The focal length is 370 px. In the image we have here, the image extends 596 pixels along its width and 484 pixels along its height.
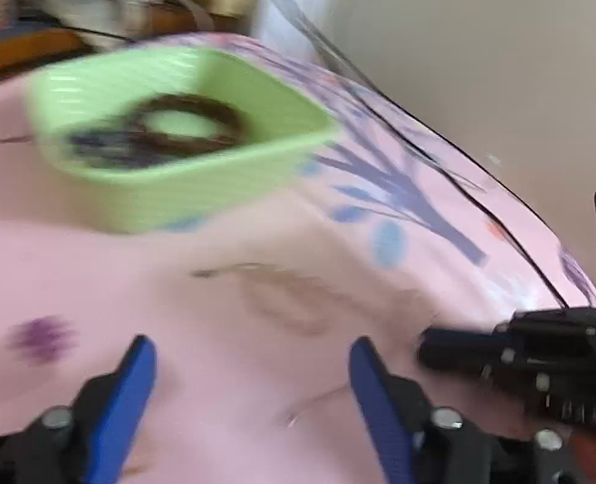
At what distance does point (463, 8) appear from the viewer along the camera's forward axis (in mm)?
418

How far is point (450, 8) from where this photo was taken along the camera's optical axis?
0.431m

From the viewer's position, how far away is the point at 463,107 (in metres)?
0.480

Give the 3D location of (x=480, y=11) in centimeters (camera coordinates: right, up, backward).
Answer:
(26.4, 31.8, -40.4)

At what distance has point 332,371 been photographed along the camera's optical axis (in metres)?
0.168

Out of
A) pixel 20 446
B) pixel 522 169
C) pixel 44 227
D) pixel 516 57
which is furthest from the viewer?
pixel 522 169

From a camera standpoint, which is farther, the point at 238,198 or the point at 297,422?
the point at 238,198

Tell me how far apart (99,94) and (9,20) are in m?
0.269

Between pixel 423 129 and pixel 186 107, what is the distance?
0.938 feet

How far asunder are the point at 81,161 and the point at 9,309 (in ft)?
0.373

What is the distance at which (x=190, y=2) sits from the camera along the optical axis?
1.451ft

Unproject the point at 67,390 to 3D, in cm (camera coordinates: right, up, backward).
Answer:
(-9.1, -6.0, -12.1)

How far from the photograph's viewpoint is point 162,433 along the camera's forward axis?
0.124 m

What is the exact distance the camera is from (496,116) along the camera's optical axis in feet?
1.484

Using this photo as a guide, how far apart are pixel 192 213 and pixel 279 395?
0.361 ft

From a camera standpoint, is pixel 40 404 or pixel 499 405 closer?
pixel 40 404

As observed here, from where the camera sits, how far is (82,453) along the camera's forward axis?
0.058 m
